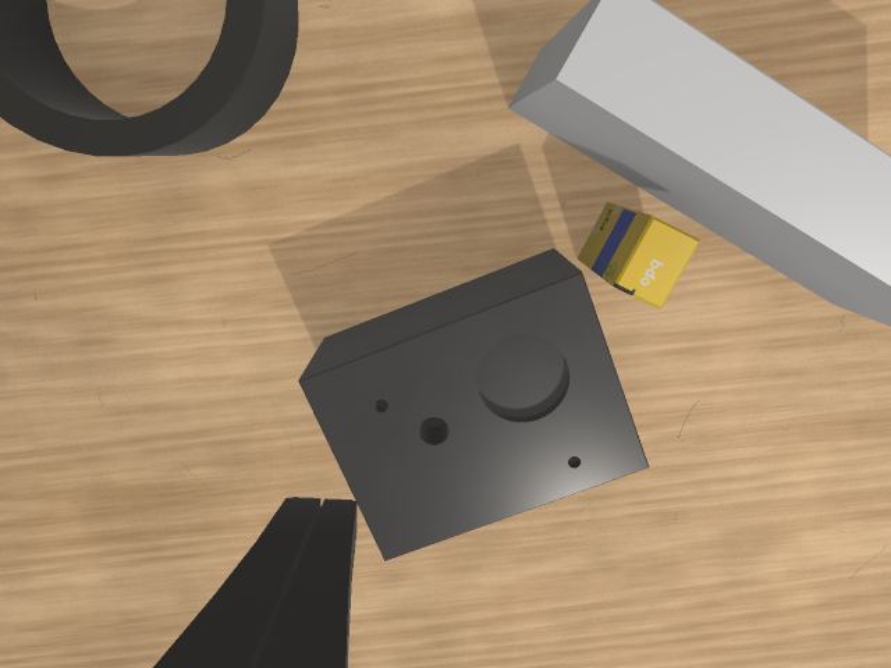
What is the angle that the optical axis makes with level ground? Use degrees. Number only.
75
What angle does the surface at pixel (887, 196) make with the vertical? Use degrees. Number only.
90
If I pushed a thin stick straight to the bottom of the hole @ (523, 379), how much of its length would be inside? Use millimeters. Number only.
4
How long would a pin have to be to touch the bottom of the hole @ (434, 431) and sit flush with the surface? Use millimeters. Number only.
15
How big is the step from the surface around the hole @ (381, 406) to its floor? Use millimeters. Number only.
4
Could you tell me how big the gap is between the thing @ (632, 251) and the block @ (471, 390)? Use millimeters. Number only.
7
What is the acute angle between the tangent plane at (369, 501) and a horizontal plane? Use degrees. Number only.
0
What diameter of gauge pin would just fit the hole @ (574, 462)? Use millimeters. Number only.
4
